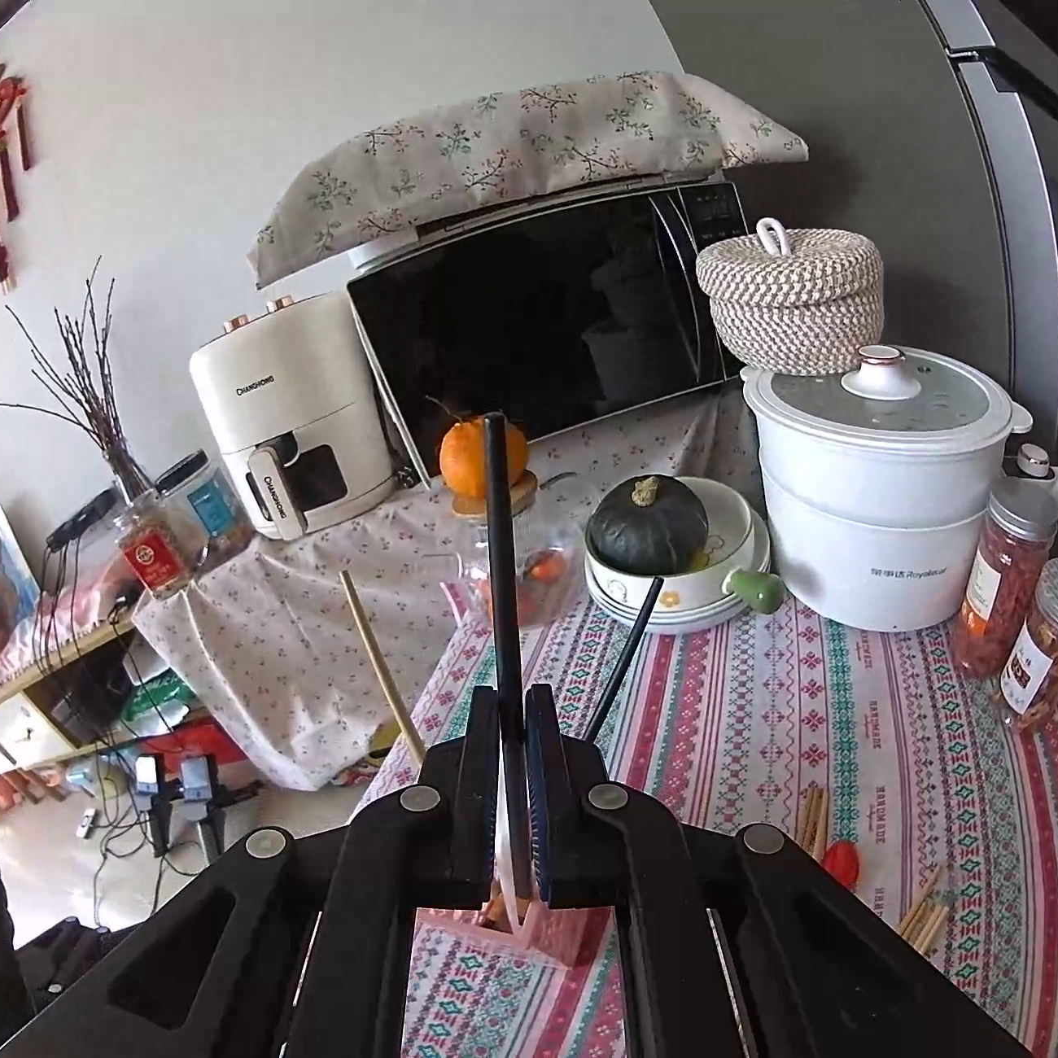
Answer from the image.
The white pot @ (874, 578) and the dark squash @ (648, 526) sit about 18.3 centimetres from each other.
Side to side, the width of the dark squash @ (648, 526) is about 10.2 centimetres.
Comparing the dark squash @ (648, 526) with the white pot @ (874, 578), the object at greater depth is the dark squash.
